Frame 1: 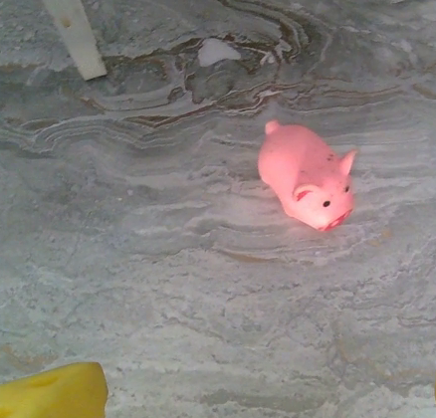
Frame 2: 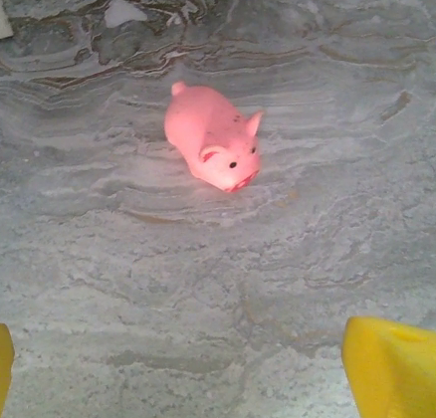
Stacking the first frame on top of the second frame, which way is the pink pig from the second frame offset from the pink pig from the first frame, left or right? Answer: left
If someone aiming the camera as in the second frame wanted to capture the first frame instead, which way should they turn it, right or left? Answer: left
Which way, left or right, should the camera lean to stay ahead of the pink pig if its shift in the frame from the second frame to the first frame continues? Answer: right
